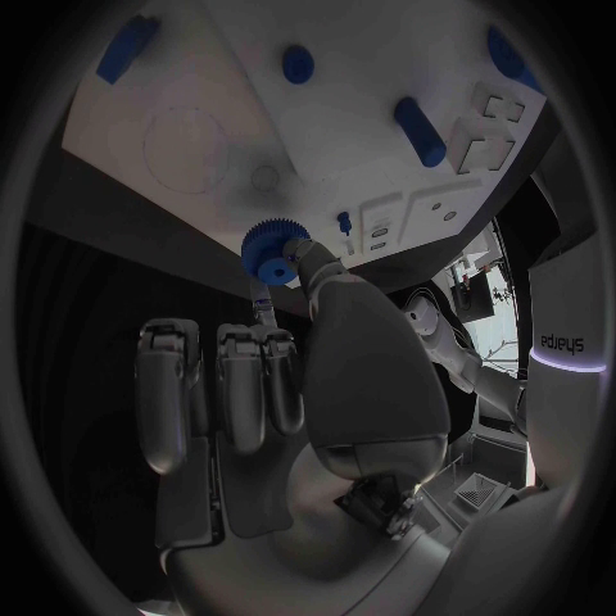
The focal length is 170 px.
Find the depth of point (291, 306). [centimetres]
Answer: Approx. 55.5 centimetres
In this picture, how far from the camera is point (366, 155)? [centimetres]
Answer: Approx. 10.2 centimetres
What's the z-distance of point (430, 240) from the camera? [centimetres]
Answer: Approx. 27.3 centimetres
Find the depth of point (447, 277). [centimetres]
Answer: Approx. 132.0 centimetres
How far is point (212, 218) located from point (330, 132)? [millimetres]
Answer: Approx. 124 millimetres
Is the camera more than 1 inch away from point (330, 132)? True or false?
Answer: True
